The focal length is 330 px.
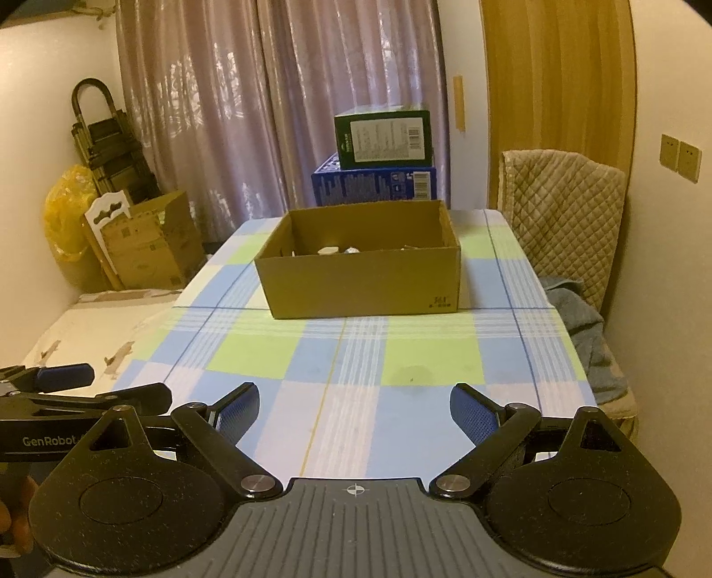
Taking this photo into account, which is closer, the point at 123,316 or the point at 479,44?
the point at 479,44

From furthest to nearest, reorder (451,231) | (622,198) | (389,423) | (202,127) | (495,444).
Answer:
(202,127) → (622,198) → (451,231) → (389,423) → (495,444)

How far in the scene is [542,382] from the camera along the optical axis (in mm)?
413

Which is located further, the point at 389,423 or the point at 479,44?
the point at 479,44

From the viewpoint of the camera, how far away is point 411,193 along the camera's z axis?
69.5cm

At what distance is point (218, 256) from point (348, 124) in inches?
19.21

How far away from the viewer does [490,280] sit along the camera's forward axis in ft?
2.042

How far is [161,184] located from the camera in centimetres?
181.1

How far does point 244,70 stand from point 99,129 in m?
0.955

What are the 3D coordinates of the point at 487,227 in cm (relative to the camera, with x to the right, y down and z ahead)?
(34.7, -20.7, 80.5)

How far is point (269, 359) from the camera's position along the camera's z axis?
1.718ft

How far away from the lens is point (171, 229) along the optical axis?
1.252m

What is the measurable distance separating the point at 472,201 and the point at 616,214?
0.510 metres

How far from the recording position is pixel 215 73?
1.352 meters

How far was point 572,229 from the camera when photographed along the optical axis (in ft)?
2.638

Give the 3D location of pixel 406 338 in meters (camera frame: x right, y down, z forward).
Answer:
(0.081, 0.050, 0.528)

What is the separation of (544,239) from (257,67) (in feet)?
5.072

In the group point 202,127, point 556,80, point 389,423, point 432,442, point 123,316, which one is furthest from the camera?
point 202,127

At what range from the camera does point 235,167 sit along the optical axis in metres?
1.710

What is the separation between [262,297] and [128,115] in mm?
1967

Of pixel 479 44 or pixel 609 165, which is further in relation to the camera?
pixel 609 165

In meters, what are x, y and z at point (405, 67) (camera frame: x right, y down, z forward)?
(0.244, -1.158, 1.291)

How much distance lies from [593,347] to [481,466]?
0.928 meters
